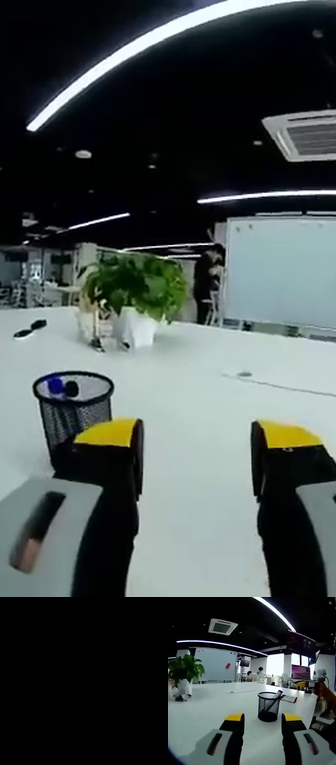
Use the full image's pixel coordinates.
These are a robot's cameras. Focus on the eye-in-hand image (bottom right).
Depth to the whiteboard at (216, 664), please. Tell me briefly.
1269 millimetres, roughly.

Depth to the white table at (207, 712), please. Tell me briefly.
272 millimetres, roughly.

Depth to pixel (319, 675), please. Tell me briefly.
268 millimetres, roughly.

Depth to pixel (275, 740), please. Tell me briefly.
150 millimetres, roughly.

Depth to pixel (246, 675), please. Tell me briefly.
3848 millimetres, roughly.

Depth to pixel (317, 654), please. Tell me briefly.
1002 millimetres, roughly.

